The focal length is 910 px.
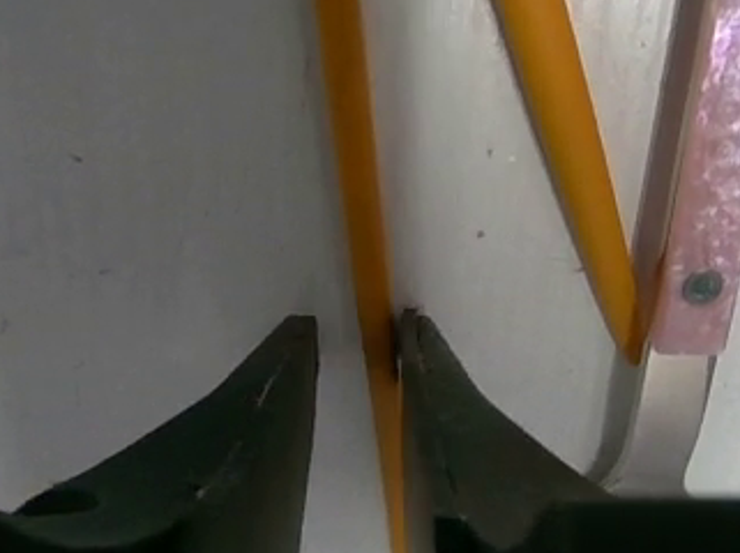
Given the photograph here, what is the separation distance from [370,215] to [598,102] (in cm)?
3.8

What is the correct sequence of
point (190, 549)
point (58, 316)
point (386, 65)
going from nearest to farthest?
point (190, 549) < point (386, 65) < point (58, 316)

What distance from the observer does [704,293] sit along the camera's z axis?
0.444 feet

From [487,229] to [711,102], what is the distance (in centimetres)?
3.8

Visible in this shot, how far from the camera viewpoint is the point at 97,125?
13.3 cm

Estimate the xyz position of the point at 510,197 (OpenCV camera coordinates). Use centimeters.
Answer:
(2.2, -1.2, 13.8)

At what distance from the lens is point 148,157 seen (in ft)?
0.444

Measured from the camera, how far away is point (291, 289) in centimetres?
14.6

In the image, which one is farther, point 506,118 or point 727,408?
point 727,408

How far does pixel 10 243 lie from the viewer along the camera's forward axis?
142mm

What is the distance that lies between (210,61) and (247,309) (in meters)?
0.041

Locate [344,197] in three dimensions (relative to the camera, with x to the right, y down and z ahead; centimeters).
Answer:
(-0.4, -1.2, 13.7)

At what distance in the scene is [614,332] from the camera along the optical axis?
0.148 meters

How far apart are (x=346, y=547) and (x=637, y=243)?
8.0 cm

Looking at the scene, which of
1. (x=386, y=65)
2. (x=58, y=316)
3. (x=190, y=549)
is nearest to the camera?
(x=190, y=549)

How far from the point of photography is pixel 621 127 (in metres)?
0.132

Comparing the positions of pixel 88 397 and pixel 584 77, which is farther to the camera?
pixel 88 397

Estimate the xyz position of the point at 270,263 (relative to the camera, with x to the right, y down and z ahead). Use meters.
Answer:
(-0.016, -0.002, 0.144)

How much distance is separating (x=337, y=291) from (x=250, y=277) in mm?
14

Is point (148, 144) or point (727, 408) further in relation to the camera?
point (727, 408)

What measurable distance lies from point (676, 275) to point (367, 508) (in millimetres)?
72

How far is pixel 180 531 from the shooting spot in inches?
2.56

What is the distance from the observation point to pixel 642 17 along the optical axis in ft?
0.407
